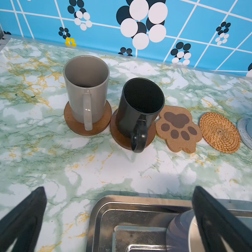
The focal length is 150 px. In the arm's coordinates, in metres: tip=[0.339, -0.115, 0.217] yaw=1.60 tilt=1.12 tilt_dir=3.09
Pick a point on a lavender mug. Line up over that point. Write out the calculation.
Lavender mug: pixel (179, 227)
Going straight down, the gripper lands at: (97, 217)
Error right in the image ≈ 0.117 m
Error up in the image ≈ -0.014 m
Image right, in the arm's axes = (cos(yaw), sin(yaw)) = (cos(1.60), sin(1.60)) = (-0.029, 1.000)
Image up, in the arm's axes = (-sin(yaw), cos(yaw)) = (-1.000, -0.029)
Move = error right * image right + error up * image up = 0.117 * (-0.029, 1.000) + (-0.014) * (-1.000, -0.029) = (0.011, 0.117) m
Goal = tip + move = (0.339, -0.115) + (0.011, 0.117) = (0.350, 0.002) m
Length of the move = sqrt(0.011^2 + 0.117^2) = 0.118 m
Lined up before moving (within 0.02 m)? 0.118 >= 0.02, so no
